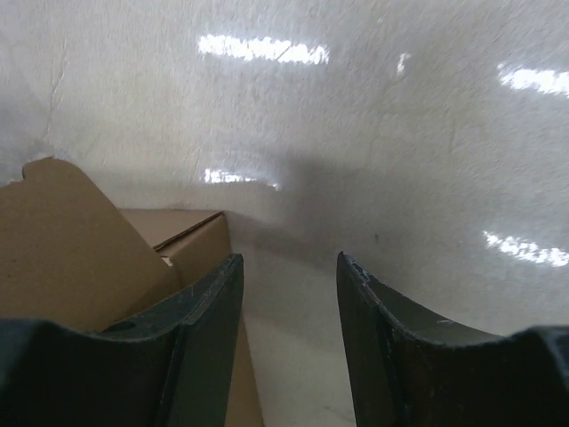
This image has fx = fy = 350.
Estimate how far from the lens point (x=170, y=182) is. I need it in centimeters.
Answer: 18.0 cm
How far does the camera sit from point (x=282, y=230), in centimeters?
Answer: 16.6 cm
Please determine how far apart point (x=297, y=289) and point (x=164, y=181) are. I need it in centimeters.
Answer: 8.9 cm
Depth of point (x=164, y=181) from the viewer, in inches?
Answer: 7.1 in
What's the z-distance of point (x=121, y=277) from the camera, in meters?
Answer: 0.106 m
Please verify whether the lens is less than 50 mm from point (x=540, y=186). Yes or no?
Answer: no
